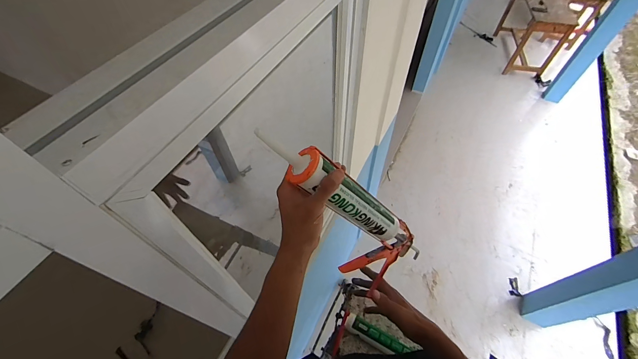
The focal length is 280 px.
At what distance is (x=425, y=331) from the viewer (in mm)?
473

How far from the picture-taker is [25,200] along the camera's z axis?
8.12 inches

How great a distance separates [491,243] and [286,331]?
2.368 m

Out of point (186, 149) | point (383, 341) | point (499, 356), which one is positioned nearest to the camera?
point (186, 149)

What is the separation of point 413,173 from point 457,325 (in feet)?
3.995

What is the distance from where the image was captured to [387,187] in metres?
2.523

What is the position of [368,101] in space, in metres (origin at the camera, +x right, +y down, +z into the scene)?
(0.209, -0.330, 1.197)

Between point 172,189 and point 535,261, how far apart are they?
2522 millimetres

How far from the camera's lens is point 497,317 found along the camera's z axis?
197.0 centimetres

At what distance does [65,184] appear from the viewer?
0.746 feet

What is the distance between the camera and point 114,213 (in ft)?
0.915

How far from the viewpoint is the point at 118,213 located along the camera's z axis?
0.930ft

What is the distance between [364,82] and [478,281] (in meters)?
1.820

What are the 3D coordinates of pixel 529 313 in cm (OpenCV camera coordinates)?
(145.1, 92.4, 195.8)

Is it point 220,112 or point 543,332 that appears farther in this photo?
point 543,332

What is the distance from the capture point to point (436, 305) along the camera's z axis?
6.619ft

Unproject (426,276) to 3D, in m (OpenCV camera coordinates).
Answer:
(0.802, 0.728, 2.122)

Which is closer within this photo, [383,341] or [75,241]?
[75,241]

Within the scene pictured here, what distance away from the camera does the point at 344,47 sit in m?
0.666

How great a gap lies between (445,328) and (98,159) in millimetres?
2240

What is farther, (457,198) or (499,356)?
(457,198)

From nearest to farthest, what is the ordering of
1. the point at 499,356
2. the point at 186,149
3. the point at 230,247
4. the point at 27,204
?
the point at 27,204 → the point at 186,149 → the point at 230,247 → the point at 499,356

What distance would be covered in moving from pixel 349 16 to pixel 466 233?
2166 mm
